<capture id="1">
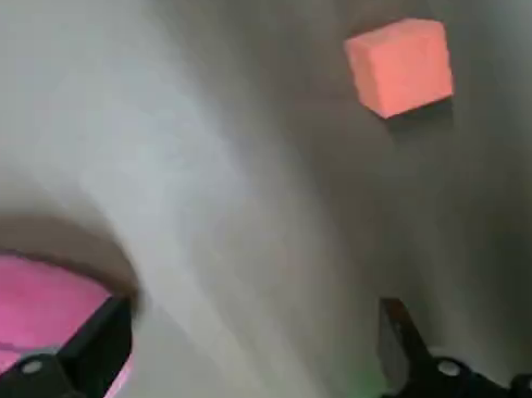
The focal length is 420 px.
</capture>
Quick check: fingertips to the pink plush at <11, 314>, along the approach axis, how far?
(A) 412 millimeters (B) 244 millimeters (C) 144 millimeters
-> C
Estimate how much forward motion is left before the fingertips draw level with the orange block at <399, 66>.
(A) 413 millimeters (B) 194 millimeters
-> B
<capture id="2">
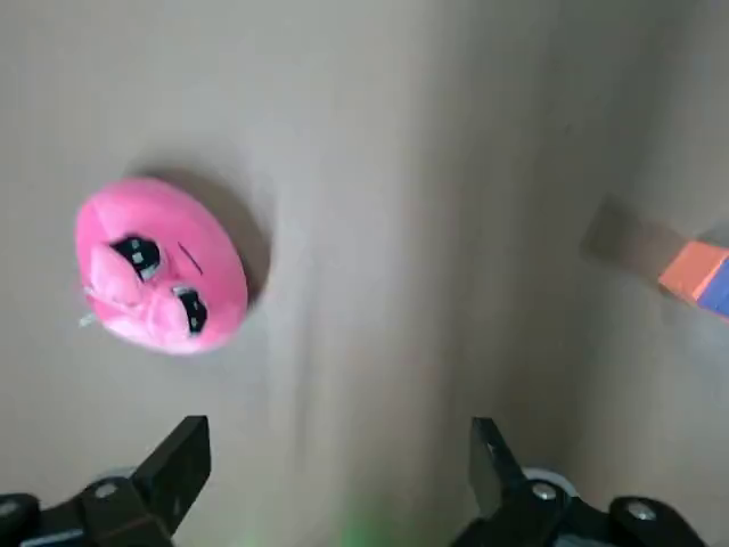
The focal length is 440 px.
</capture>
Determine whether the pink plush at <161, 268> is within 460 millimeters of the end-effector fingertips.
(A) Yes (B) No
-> A
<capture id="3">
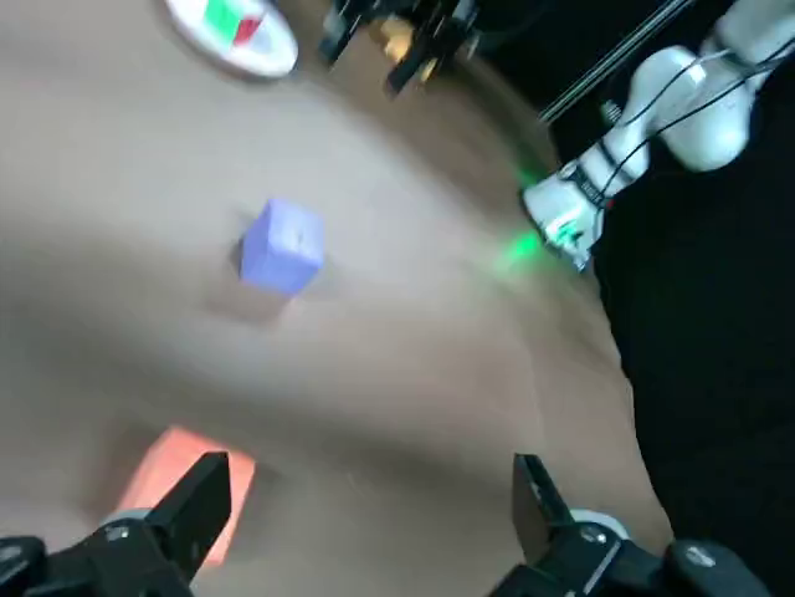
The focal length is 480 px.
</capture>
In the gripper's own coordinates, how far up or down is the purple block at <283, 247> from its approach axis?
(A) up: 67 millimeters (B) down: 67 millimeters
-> A
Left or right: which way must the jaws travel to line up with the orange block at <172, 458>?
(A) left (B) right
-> A
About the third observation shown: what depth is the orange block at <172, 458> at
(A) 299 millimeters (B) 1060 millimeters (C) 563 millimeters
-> A
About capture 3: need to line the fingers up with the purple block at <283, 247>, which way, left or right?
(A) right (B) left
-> B
